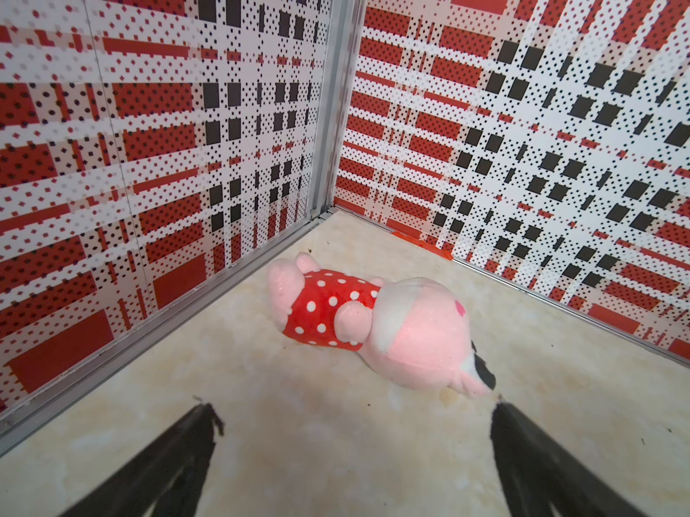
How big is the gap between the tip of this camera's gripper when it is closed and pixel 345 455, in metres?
0.155

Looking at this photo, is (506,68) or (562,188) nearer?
(506,68)

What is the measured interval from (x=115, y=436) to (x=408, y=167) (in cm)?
47.0

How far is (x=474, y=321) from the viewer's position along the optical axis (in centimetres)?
36.8

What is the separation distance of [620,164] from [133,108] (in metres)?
0.552

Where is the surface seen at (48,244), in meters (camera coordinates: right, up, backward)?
(-0.223, 0.010, -0.224)

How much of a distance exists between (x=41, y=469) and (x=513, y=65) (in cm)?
57.4

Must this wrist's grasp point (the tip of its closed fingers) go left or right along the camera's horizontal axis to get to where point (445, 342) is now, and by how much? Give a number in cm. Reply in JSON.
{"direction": "right", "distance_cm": 7.7}

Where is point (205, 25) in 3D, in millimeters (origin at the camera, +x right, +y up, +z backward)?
(-124, 195, -261)

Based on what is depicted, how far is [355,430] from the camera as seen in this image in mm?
237

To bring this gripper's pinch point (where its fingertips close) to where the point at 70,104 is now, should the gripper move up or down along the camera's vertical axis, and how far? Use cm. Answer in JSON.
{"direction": "up", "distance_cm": 14.8}

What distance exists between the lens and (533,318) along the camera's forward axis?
1.295ft

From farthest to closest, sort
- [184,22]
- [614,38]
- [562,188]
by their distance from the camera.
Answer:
[562,188] > [614,38] > [184,22]

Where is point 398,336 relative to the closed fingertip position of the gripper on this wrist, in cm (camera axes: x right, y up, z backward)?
(4.0, -0.6, -12.9)

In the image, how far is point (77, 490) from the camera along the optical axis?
18.0cm

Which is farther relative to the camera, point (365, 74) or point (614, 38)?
point (365, 74)

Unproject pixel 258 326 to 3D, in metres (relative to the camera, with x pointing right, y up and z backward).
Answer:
(-0.087, -0.064, -0.297)

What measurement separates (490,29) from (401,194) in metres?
0.243

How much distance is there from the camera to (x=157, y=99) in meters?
0.250

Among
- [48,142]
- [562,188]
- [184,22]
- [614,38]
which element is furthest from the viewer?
[562,188]

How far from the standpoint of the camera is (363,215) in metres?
0.571

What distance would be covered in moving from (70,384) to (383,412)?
0.280 metres

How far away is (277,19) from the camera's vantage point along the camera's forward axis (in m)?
0.329

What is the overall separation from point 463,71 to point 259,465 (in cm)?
48.2

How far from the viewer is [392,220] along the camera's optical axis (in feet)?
1.808

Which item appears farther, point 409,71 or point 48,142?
point 409,71

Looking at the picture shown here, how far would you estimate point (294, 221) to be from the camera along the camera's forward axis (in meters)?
0.552
